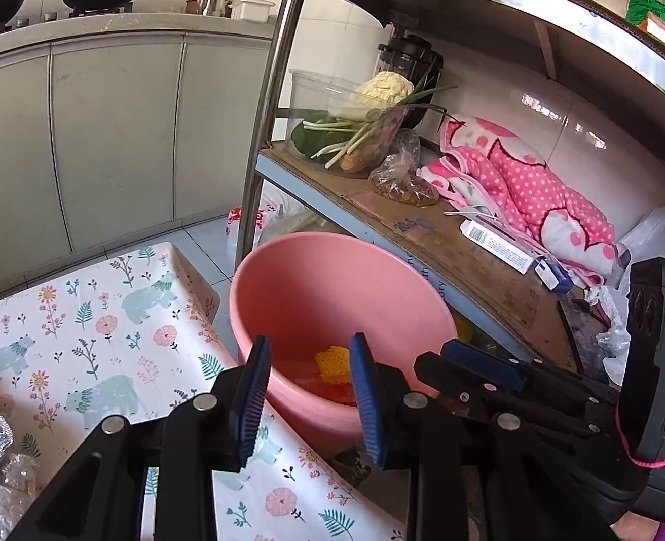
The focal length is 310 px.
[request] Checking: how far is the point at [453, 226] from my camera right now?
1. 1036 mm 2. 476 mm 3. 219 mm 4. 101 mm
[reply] 2
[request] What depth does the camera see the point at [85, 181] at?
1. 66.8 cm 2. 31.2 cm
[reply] 1
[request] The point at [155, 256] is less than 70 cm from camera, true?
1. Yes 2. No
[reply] 1
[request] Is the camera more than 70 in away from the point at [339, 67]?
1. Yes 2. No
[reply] 2
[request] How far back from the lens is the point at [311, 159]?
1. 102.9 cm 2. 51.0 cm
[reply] 2
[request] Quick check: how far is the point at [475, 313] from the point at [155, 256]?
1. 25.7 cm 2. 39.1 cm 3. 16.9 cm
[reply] 2
